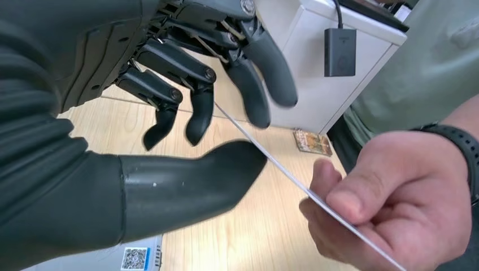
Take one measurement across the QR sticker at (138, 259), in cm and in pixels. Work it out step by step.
Real size: about 2.2 cm
Opposite edges: (123, 259), (147, 259)
Size in pixels = 147 - 123 = 24 px
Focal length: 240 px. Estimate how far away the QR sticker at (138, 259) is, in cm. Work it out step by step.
Depth = focal length * real size / size in pixels = 240 * 2.2 / 24 = 22.0 cm
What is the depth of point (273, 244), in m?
0.314
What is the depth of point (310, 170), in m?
0.432
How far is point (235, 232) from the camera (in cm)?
30.7
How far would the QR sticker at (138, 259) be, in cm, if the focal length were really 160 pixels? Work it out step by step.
Depth = focal length * real size / size in pixels = 160 * 2.2 / 24 = 14.7 cm
